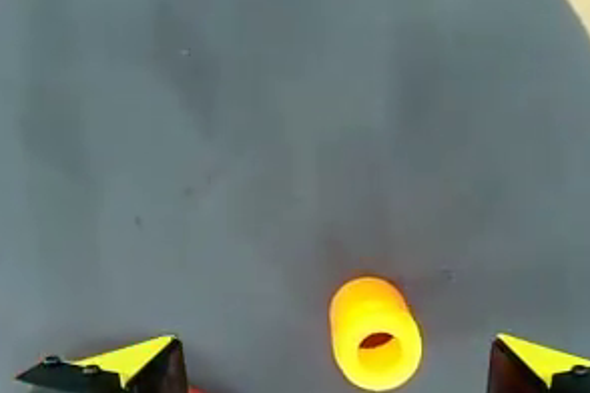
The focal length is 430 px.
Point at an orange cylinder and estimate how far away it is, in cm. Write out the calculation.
Location: (378, 347)
Endpoints: (331, 339), (419, 327)
Size in pixels = sqrt((419 - 331)**2 + (339 - 327)**2) = 89 px
Physical size ~ 2.9 cm
Distance = focal length * physical size / size in pixels = 430 * 2.9 / 89 = 14.0 cm
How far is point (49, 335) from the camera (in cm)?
17.0
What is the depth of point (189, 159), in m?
0.177
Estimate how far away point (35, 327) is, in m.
0.170
